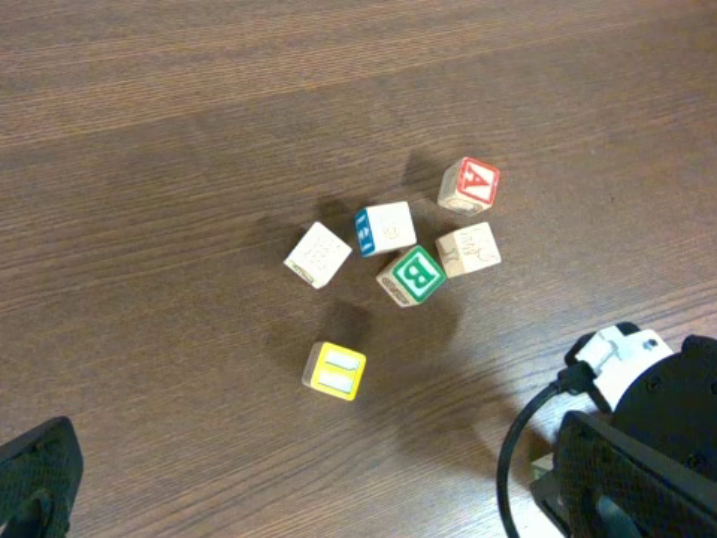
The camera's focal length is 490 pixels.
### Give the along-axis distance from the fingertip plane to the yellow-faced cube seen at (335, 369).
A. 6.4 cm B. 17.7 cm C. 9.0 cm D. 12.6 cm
B

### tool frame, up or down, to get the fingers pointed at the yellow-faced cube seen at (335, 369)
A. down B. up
A

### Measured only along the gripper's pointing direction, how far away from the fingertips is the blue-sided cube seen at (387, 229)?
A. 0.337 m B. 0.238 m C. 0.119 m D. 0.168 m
B

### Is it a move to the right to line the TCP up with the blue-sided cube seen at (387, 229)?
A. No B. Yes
B

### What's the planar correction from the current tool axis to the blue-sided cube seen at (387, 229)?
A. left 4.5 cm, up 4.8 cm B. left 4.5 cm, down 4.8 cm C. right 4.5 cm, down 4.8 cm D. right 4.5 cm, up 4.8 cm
C

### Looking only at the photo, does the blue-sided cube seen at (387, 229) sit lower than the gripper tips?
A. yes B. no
B

